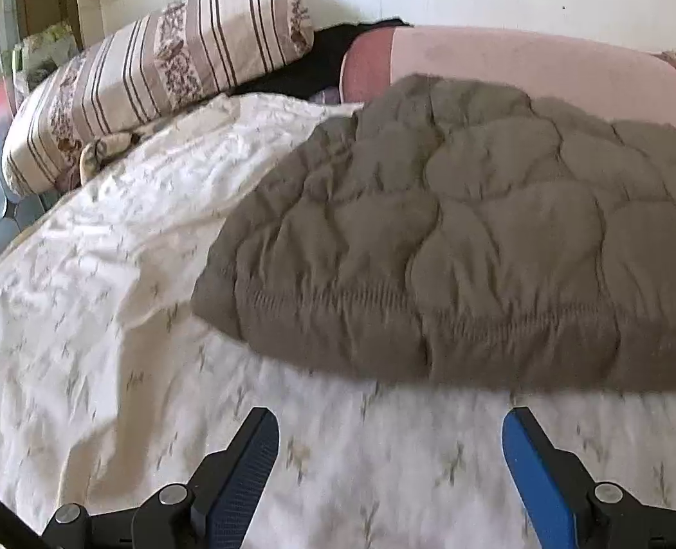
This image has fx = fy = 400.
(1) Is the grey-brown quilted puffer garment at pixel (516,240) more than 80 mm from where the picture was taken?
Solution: Yes
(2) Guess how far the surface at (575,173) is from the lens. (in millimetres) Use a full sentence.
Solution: The distance from the camera to the surface at (575,173) is 213 mm.
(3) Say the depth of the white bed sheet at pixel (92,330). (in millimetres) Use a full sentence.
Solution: The range from the camera to the white bed sheet at pixel (92,330) is 288 mm.
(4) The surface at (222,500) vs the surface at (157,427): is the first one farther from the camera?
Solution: No
